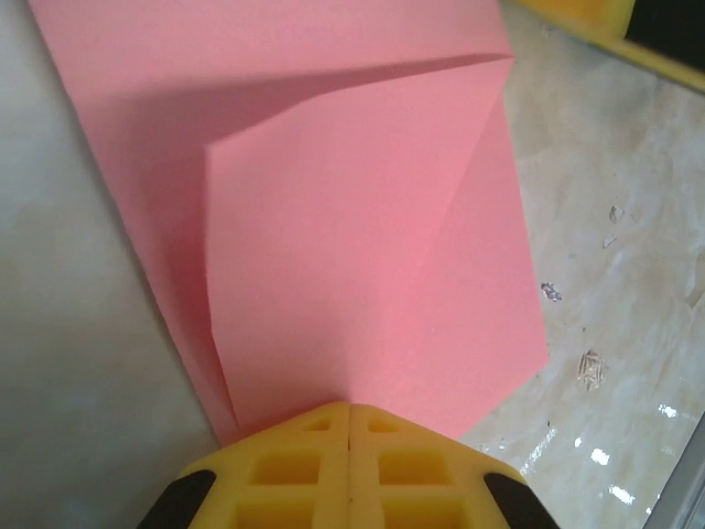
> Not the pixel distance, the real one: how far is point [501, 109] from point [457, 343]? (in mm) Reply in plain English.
The distance separating point [501, 109] and point [457, 343] is roughly 63 mm.
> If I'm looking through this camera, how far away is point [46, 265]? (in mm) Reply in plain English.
The estimated depth of point [46, 265] from the camera is 63 mm.
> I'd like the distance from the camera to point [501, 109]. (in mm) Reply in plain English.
From the lens, point [501, 109] is about 115 mm away.
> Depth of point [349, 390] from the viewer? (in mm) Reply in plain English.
The camera sees point [349, 390] at a depth of 95 mm.
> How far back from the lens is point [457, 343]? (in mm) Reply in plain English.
The distance from the camera to point [457, 343] comes out to 114 mm.
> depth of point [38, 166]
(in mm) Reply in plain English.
The camera is separated from point [38, 166] by 61 mm.
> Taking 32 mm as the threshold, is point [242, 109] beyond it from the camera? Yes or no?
Yes.
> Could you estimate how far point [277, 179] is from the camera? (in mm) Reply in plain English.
Relative to the camera, point [277, 179] sits at a depth of 80 mm.
